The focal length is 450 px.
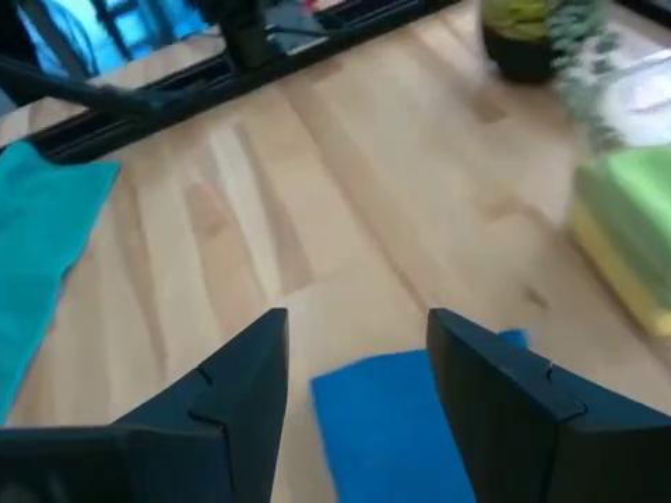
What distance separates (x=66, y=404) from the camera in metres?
0.335

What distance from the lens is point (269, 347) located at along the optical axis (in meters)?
0.080

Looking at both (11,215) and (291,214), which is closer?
(291,214)

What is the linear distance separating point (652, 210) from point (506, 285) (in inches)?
3.96

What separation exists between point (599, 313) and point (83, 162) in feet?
1.706

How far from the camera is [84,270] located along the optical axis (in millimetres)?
413

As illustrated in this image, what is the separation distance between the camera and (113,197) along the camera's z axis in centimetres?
46.4

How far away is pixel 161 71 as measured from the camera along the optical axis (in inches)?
23.14

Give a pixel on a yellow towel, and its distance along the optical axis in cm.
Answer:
[643,292], 26.4 cm

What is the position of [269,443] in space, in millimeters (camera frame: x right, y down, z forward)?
(-12, 35, 82)

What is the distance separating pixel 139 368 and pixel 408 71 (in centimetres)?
38.7

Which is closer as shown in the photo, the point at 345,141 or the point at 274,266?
the point at 274,266

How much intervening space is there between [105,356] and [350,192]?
0.241 metres

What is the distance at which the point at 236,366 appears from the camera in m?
0.073

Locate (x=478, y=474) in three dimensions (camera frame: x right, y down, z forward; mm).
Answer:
(26, 41, 83)

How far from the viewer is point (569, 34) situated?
1.229ft

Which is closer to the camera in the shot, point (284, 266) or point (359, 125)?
point (284, 266)

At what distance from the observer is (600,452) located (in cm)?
5.4
